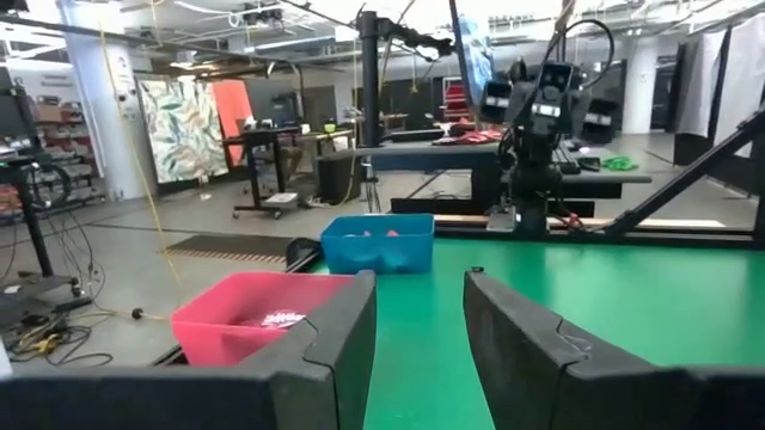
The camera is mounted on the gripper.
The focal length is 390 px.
Operator: How far apart are the fingertips and the pink-red bin at pixel (219, 332)? A rough figure will do. Answer in a sentence.
Robot: The distance from the fingertips to the pink-red bin at pixel (219, 332) is 32 cm.
